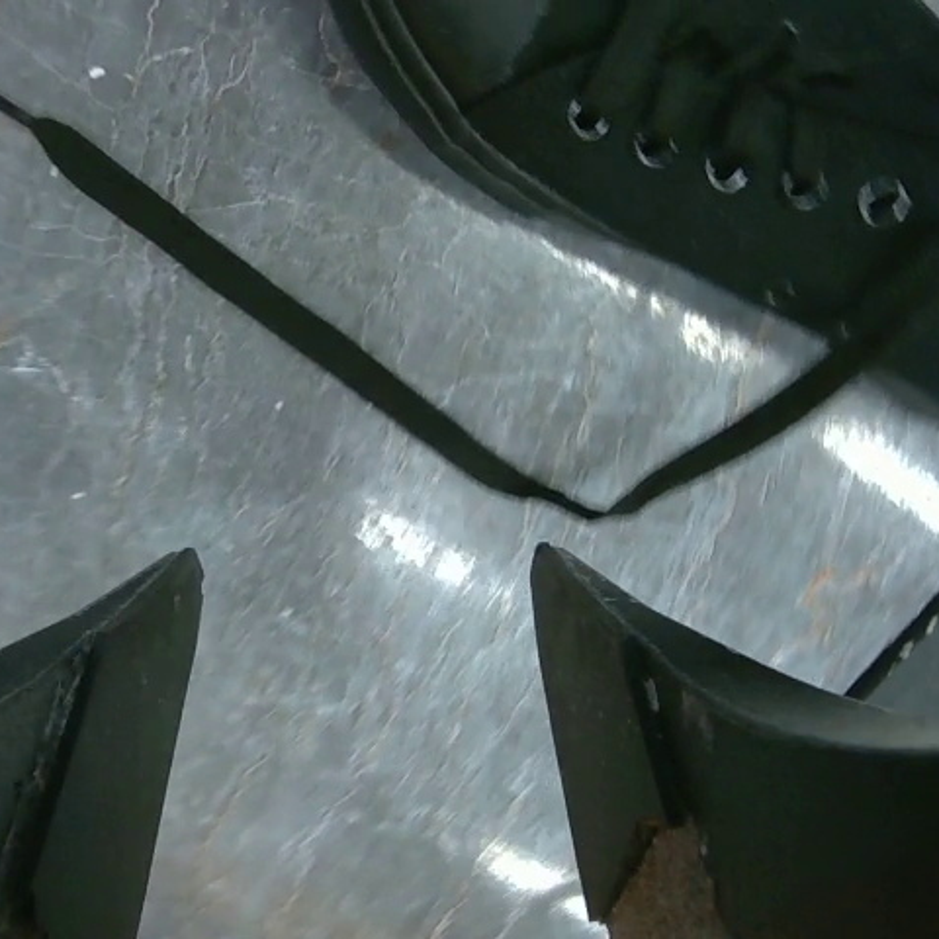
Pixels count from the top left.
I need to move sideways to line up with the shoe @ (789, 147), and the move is 8.9 cm right.
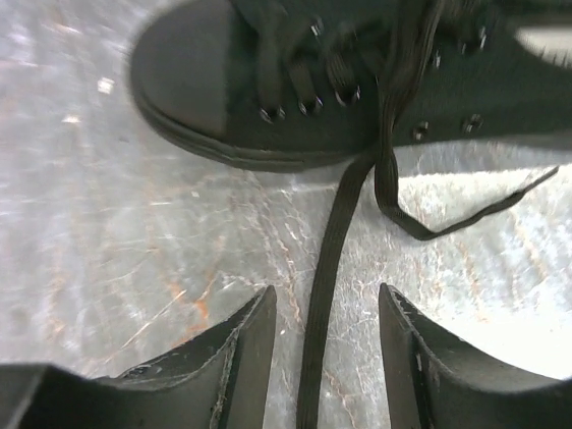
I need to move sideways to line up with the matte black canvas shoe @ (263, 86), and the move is 2.6 cm left.
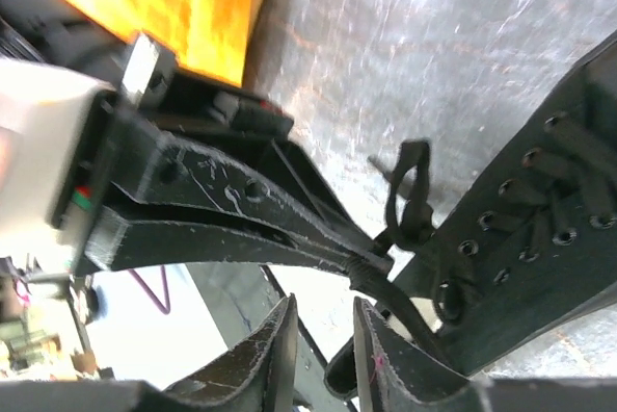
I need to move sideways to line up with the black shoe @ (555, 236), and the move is 10.0 cm right.
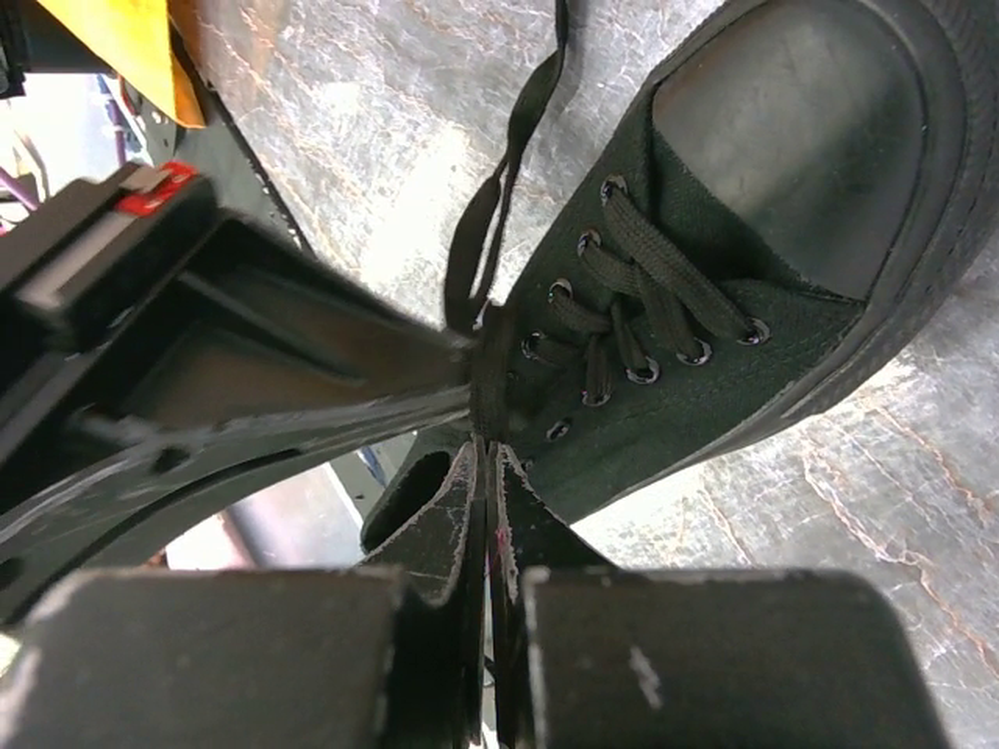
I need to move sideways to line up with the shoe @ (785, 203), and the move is 6.0 cm right.
